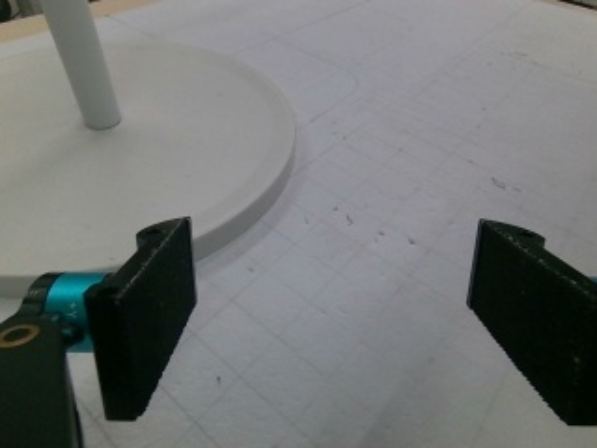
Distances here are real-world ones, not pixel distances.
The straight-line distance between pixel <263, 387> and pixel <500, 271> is 8 cm.
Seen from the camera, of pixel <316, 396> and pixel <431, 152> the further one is pixel <431, 152>.
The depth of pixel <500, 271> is 9 cm.
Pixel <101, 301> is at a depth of 7 cm.
